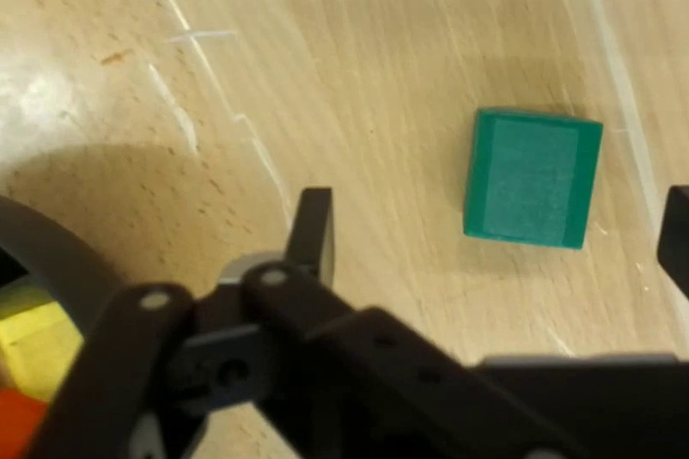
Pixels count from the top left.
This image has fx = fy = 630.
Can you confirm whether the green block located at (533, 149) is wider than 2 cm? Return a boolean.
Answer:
true
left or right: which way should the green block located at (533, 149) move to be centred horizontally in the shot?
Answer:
left
